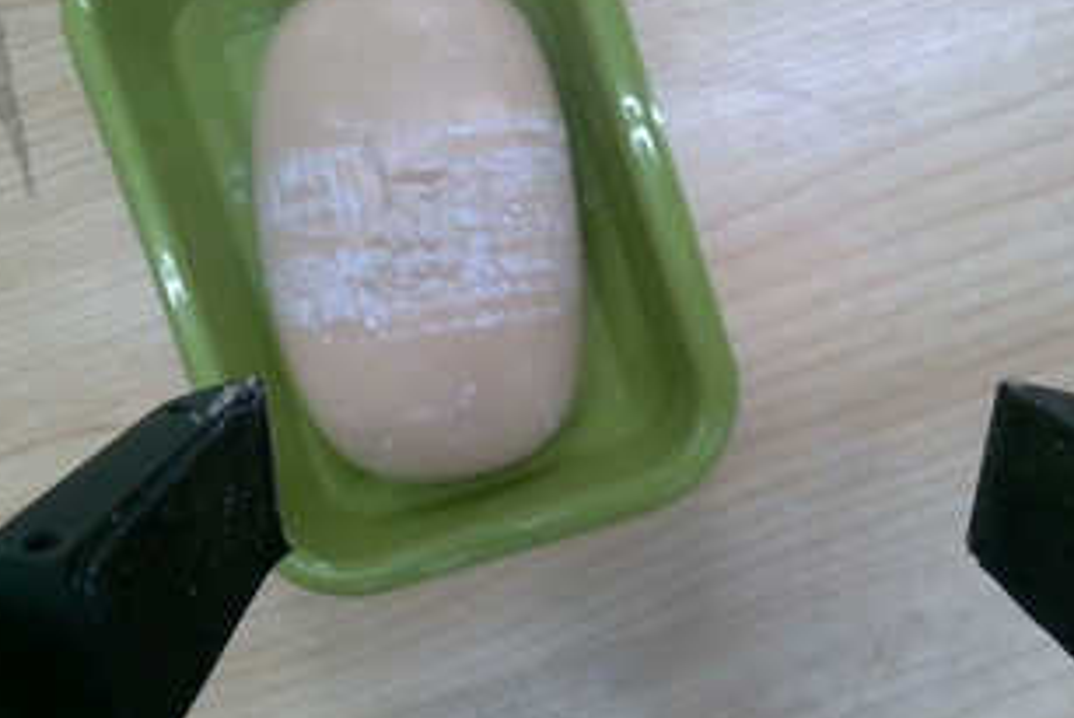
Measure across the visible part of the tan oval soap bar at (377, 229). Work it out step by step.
Real size ~ 5.5 cm
Edges: (260, 229), (575, 229)
Apparent size = 575 - 260 = 315 px
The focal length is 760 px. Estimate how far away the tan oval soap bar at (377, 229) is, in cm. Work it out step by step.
Distance = focal length * real size / apparent size = 760 * 5.5 / 315 = 13.3 cm
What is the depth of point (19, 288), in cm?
17.2
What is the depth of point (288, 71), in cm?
12.9
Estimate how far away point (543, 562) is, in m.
0.172
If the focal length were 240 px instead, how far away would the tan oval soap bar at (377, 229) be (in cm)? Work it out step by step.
Distance = focal length * real size / apparent size = 240 * 5.5 / 315 = 4.2 cm
